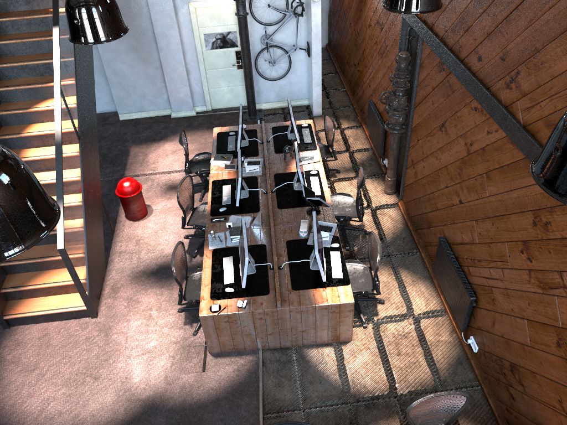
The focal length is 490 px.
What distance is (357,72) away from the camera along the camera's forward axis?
994 centimetres

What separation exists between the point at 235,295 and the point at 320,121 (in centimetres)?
537

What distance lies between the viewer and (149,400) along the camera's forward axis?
5.50m

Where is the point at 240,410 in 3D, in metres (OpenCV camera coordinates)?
(-0.47, 2.16, 5.35)

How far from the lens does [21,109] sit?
6701mm

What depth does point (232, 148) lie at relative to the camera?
801 cm

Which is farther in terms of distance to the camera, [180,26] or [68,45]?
[180,26]

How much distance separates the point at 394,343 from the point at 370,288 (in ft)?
2.34

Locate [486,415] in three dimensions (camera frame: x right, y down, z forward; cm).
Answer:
(215, 214, 518)

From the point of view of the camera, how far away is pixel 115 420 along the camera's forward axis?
17.5 ft

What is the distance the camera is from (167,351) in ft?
19.7

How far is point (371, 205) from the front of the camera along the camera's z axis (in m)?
7.90

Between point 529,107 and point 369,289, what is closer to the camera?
point 529,107

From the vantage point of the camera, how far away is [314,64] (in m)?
9.47

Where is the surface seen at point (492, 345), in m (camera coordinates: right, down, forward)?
(2.19, 1.39, 5.15)

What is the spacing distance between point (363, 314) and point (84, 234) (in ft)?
12.3

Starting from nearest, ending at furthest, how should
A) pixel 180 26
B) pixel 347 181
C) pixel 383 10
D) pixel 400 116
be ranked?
pixel 400 116 < pixel 383 10 < pixel 347 181 < pixel 180 26

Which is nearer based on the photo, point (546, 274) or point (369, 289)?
point (546, 274)

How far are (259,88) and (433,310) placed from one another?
6.07 meters

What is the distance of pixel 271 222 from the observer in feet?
21.2

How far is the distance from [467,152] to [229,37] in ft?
19.9

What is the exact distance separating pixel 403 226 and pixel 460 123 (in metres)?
2.45

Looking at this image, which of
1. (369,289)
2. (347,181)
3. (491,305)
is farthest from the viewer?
(347,181)
